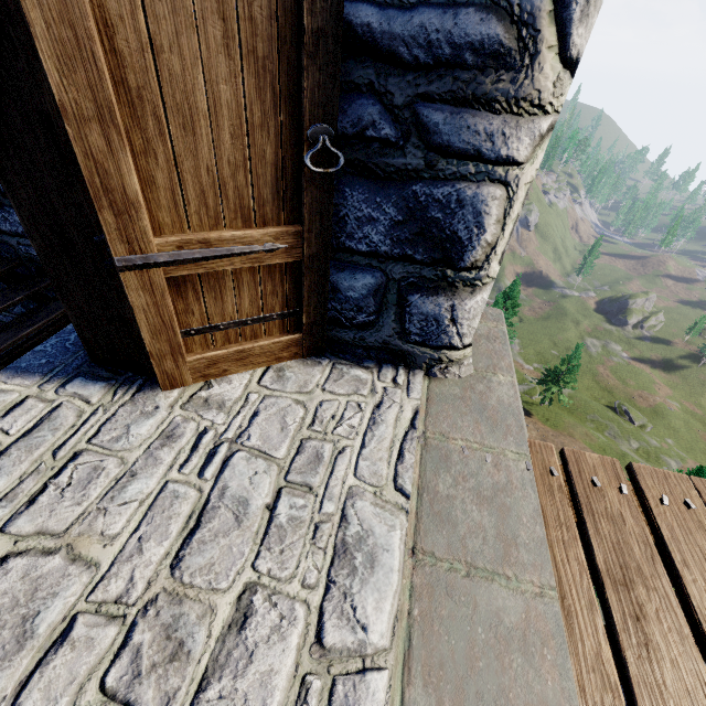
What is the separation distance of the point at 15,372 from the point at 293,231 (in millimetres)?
1523

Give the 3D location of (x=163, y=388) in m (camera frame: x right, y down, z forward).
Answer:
(-0.88, 0.17, 1.64)

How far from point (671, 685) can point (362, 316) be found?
1.64 m

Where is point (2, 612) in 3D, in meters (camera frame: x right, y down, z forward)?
(-1.00, 0.74, 1.00)

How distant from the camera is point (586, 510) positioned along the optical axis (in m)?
1.44

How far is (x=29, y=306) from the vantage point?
4.83 m

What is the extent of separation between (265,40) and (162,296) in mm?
924

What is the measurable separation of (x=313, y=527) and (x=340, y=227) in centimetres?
120

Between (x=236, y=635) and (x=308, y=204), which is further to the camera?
(x=308, y=204)

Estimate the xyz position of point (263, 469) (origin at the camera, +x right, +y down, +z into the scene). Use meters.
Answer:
(-0.36, 0.46, 1.41)

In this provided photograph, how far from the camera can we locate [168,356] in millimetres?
1551

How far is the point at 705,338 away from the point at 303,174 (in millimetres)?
103438

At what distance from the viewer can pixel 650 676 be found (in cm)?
104

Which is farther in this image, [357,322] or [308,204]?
[357,322]

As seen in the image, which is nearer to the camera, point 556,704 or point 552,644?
point 556,704

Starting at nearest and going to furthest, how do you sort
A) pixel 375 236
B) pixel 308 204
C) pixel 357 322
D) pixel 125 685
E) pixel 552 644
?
1. pixel 125 685
2. pixel 552 644
3. pixel 308 204
4. pixel 375 236
5. pixel 357 322

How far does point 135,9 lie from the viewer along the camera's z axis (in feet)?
3.04

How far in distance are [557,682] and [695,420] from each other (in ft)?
257

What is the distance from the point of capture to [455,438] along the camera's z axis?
64.6 inches

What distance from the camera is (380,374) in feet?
6.19

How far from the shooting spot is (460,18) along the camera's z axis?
3.46 feet

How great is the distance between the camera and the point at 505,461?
157 cm

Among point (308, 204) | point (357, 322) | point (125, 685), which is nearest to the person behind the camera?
point (125, 685)
